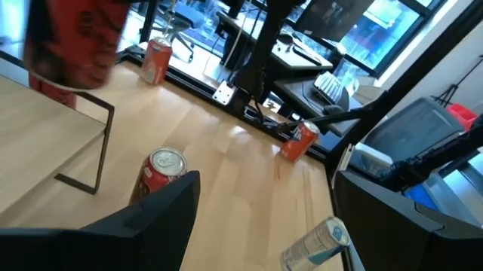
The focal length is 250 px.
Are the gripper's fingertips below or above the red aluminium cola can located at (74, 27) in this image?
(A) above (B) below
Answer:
B
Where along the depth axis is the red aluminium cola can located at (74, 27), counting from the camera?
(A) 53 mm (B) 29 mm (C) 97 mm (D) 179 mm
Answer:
D
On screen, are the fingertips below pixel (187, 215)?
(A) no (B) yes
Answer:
A
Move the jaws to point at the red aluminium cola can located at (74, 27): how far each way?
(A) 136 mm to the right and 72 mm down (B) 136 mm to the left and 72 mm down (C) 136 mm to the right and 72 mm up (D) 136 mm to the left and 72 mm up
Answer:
D
